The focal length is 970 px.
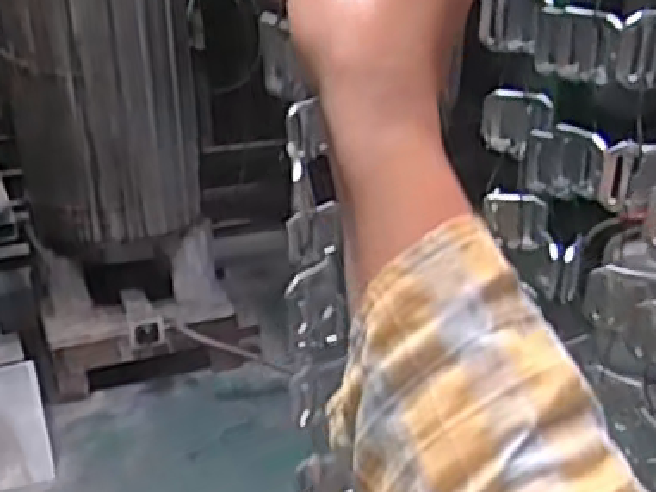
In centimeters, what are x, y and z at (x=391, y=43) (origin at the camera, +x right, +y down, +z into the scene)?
(2.2, -6.6, 32.8)

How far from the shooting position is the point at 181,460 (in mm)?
2294

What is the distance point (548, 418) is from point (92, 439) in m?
2.409

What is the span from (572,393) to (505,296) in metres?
0.039

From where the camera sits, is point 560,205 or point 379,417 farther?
point 560,205

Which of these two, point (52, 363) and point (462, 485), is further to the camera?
point (52, 363)

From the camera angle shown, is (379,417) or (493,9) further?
(493,9)

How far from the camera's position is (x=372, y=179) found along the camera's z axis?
32.7 cm

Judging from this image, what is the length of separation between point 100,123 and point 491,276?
224.7cm

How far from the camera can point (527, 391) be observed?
304 millimetres

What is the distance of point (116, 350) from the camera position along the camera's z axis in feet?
8.708

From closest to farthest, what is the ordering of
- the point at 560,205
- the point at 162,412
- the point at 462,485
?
1. the point at 462,485
2. the point at 560,205
3. the point at 162,412

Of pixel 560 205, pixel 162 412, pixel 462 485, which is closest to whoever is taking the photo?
pixel 462 485

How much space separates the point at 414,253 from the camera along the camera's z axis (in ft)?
1.036

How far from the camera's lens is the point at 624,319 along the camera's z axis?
0.438m

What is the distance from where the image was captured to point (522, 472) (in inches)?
11.57

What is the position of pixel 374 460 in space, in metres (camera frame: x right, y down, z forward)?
(0.016, 0.072, 0.322)

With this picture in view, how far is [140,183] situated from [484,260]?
7.531ft

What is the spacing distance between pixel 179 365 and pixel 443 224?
248.7 centimetres

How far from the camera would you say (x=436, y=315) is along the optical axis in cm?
30.9

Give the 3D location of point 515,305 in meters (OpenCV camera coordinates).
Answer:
(0.064, 0.020, 0.324)

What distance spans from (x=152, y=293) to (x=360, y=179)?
7.815 feet

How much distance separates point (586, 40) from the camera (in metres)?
0.440
